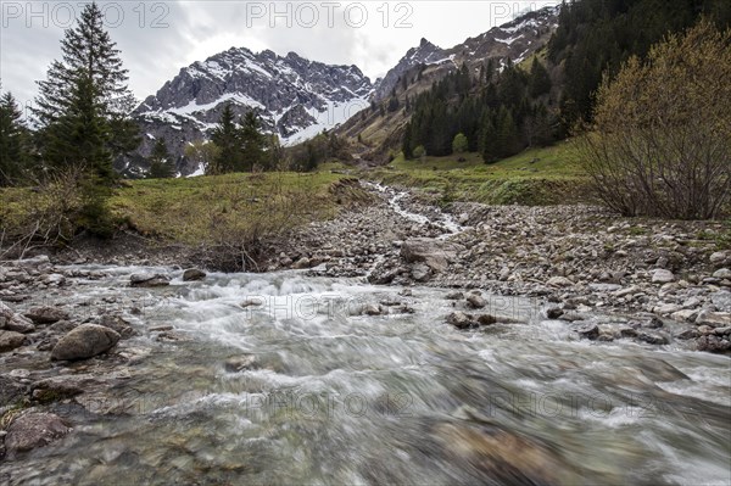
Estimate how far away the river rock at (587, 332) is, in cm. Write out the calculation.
Opposite edges: (578, 332), (600, 332)
Real span ~ 37.1 cm
Apparent span = 600 - 578 = 22 px
Focal length ~ 370 px
Depth = focal length * real span / apparent span = 370 * 37.1 / 22 = 624.0 cm
